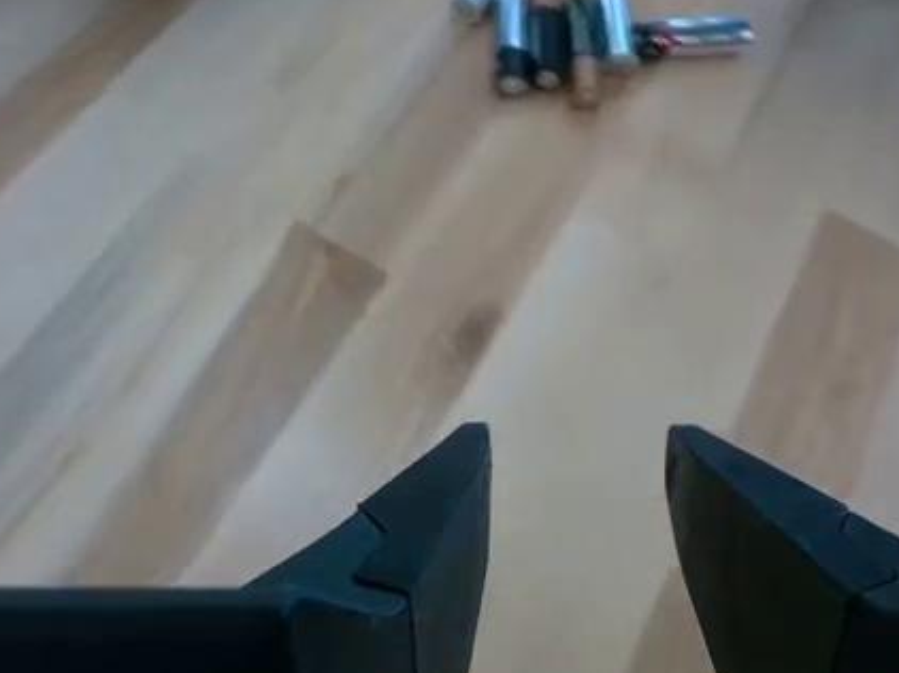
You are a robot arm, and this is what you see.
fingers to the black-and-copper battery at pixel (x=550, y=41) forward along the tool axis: 201 millimetres
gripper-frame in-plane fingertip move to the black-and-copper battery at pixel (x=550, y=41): 2 millimetres to the right, 75 millimetres up
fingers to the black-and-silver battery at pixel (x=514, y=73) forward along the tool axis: 189 millimetres
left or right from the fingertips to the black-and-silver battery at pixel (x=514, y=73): left
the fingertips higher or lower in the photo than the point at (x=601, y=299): lower
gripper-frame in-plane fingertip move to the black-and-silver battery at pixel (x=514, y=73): 12 millimetres to the left, 63 millimetres up
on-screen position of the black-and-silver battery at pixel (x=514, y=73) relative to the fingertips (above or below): above
